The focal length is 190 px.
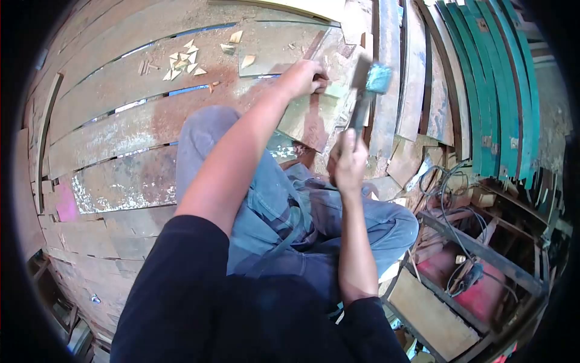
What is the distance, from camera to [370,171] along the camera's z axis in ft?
2.010

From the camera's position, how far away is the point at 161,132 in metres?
0.407

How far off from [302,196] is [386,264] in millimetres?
295

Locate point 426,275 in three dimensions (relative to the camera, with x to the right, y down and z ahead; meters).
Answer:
(0.636, 0.477, 0.642)

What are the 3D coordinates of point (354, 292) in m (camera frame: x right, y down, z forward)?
(0.112, 0.224, 0.299)

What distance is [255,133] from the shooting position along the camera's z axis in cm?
23.3

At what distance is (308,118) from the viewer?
1.439ft

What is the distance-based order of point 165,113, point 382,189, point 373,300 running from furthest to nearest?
point 382,189 → point 165,113 → point 373,300

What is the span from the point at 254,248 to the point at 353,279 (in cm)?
19.7

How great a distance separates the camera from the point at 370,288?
0.295 m

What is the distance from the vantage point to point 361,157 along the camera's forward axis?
1.018 feet

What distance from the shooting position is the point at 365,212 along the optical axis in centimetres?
43.3

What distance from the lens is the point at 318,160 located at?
54.6cm

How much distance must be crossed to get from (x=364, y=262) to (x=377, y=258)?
130mm

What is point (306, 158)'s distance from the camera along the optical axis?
54.0 centimetres

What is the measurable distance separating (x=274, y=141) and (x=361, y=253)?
0.361 meters

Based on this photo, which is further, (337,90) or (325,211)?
(325,211)

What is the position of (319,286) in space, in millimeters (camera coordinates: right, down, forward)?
(50, 238, 355)

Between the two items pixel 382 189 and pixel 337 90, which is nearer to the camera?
pixel 337 90

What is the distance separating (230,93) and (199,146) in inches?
10.25

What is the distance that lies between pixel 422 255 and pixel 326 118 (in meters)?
0.876

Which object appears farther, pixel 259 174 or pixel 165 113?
pixel 165 113

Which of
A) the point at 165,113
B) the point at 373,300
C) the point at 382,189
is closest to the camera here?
the point at 373,300
